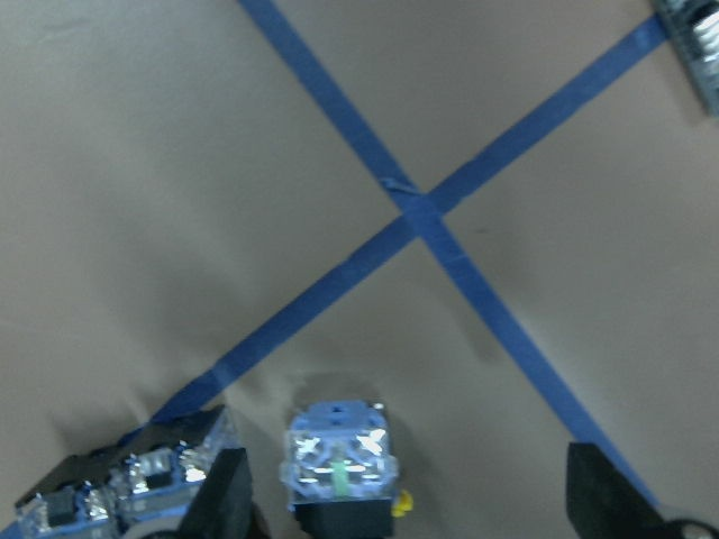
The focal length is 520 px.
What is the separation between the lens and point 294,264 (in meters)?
0.188

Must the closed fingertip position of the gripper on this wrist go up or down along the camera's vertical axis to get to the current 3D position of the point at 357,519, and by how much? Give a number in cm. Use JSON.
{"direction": "down", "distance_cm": 2.2}

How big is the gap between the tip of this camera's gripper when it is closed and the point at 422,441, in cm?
3.7

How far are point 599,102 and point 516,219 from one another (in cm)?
5.0

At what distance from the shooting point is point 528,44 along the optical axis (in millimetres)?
181

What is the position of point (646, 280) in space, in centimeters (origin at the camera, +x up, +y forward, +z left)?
(-0.3, 19.1, -10.4)

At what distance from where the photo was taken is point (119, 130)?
18.2 cm

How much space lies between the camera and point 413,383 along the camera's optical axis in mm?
193

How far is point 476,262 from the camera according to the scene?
0.619 feet

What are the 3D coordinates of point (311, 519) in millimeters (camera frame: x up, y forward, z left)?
(-80, 168, 16)

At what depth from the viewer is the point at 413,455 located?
19.6 cm

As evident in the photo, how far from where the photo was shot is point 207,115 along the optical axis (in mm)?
182

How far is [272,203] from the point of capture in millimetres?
186

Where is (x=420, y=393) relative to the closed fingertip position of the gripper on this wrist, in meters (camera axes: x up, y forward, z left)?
(0.012, 0.033, -0.009)

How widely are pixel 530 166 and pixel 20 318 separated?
0.628 ft

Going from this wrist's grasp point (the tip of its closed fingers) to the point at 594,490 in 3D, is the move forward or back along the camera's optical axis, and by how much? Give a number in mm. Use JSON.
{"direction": "back", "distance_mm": 34}

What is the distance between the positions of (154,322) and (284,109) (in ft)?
0.295

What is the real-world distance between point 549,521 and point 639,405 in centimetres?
5.6

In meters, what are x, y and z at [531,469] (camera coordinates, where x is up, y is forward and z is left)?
(-0.075, 0.197, -0.064)

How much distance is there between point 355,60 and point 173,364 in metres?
0.127

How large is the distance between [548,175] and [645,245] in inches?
1.73

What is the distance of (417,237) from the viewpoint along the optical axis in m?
0.187
